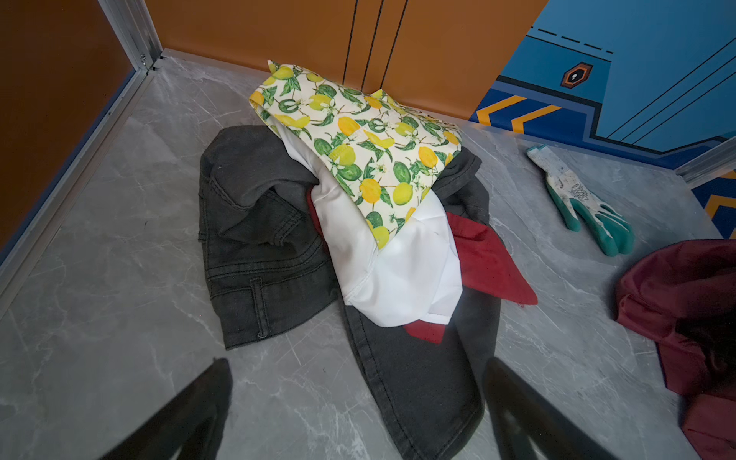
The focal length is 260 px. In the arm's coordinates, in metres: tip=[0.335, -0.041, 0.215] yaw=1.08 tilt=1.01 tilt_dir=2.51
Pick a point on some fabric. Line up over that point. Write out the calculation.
Fabric: pixel (402, 285)
Spot straight below the gripper: (314, 381)
Error right in the image ≈ 0.085 m
Error up in the image ≈ 0.084 m
Image right, in the arm's axes = (cos(yaw), sin(yaw)) = (cos(1.08), sin(1.08)) = (0.471, 0.882)
Image up, in the arm's axes = (-sin(yaw), cos(yaw)) = (-0.882, 0.471)
Move = error right * image right + error up * image up = 0.085 * (0.471, 0.882) + 0.084 * (-0.882, 0.471) = (-0.034, 0.115) m
New position = tip + move = (0.335, -0.041) + (-0.034, 0.115) = (0.301, 0.074) m
Length of the move = sqrt((-0.034)^2 + 0.115^2) = 0.120 m
Already lined up (within 0.02 m)? 0.120 >= 0.02, so no
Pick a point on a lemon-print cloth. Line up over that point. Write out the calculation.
Lemon-print cloth: pixel (384, 147)
Spot straight below the gripper: (314, 381)
Error right in the image ≈ 0.046 m
Error up in the image ≈ 0.191 m
Image right, in the arm's axes = (cos(yaw), sin(yaw)) = (cos(1.08), sin(1.08)) = (0.471, 0.882)
Image up, in the arm's axes = (-sin(yaw), cos(yaw)) = (-0.882, 0.471)
Move = error right * image right + error up * image up = 0.046 * (0.471, 0.882) + 0.191 * (-0.882, 0.471) = (-0.147, 0.131) m
New position = tip + move = (0.335, -0.041) + (-0.147, 0.131) = (0.188, 0.090) m
Length of the move = sqrt((-0.147)^2 + 0.131^2) = 0.197 m
Already lined up (within 0.02 m)? 0.197 >= 0.02, so no
